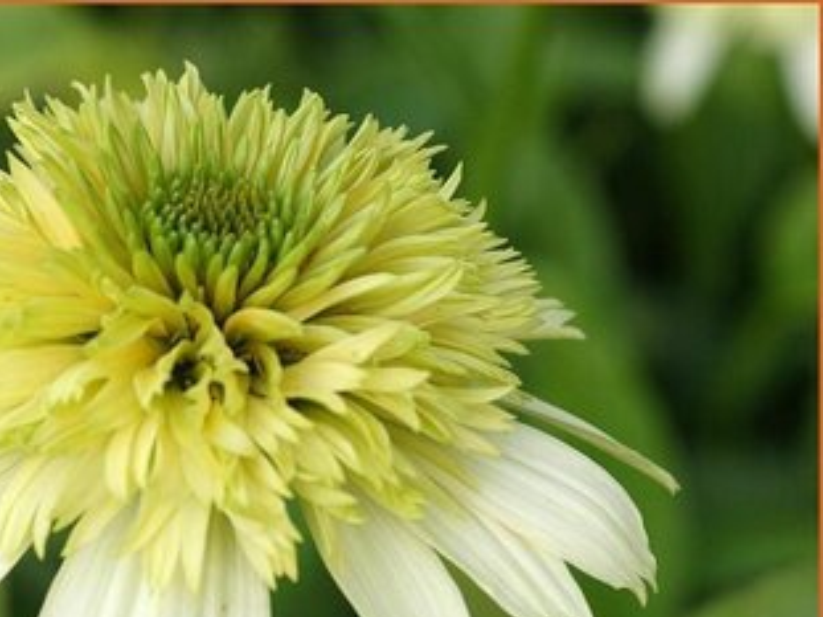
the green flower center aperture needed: 1.3 cm.
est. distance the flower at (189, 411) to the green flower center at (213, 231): 1.7 cm.
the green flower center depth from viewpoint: 24.6 cm.
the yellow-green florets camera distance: 24.4 cm.
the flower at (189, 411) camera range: 24.1 cm.
